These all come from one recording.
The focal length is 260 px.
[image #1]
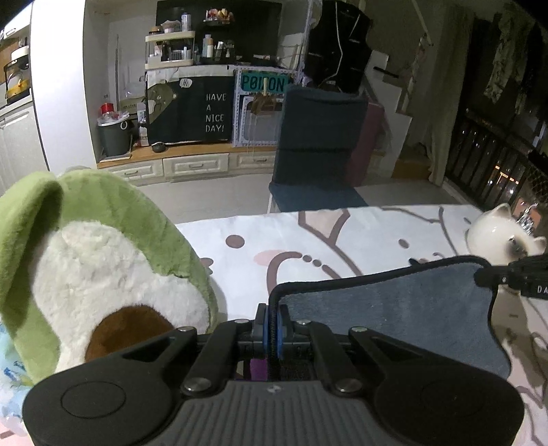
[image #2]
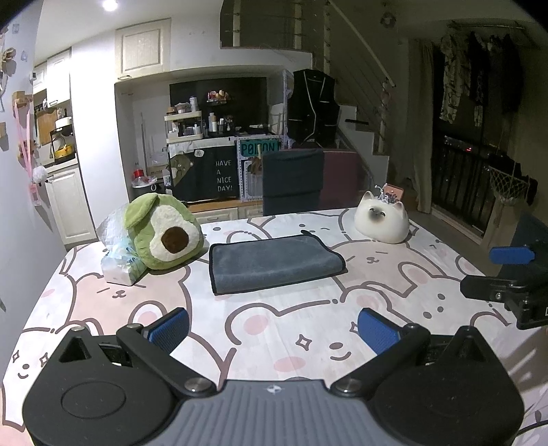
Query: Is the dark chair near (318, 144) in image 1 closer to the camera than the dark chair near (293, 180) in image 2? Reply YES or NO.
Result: YES
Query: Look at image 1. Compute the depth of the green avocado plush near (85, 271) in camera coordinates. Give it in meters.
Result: 0.12 m
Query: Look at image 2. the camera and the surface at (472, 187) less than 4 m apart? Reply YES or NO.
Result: YES
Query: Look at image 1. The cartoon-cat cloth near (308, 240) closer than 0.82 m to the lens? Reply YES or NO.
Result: YES
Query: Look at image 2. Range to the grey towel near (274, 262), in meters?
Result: 0.59 m
